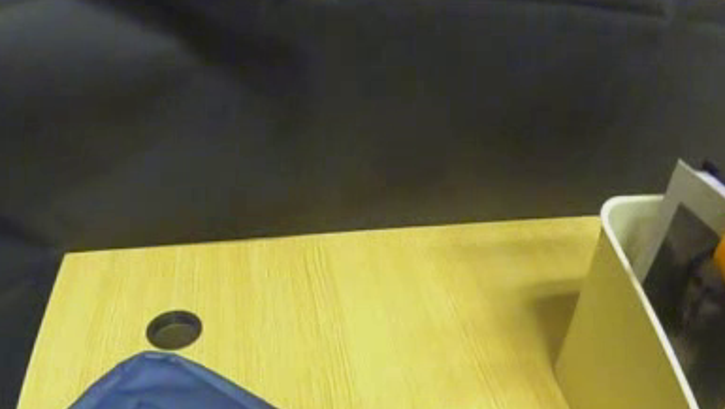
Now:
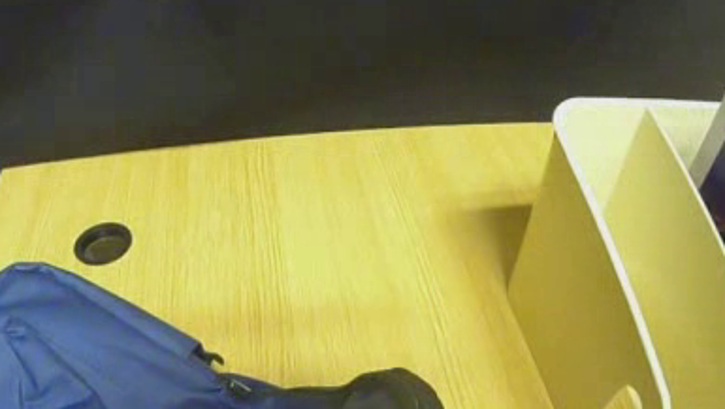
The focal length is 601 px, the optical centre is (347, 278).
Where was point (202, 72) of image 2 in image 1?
[271, 168]
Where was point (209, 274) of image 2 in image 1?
[279, 359]
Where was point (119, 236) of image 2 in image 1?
[189, 323]
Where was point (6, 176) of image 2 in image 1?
[70, 260]
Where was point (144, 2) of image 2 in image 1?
[223, 100]
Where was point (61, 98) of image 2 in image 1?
[135, 186]
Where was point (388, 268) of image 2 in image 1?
[446, 351]
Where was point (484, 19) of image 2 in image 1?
[527, 122]
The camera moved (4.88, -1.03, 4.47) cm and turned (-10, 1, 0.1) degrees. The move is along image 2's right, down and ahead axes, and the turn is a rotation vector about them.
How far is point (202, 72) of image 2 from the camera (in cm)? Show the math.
Same point in image 1: (271, 168)
Lens distortion: too large to triangulate
Estimated depth ≈ 52.5 cm
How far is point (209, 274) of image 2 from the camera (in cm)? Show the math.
Same point in image 1: (279, 359)
Lens distortion: too large to triangulate
Estimated depth ≈ 52.4 cm
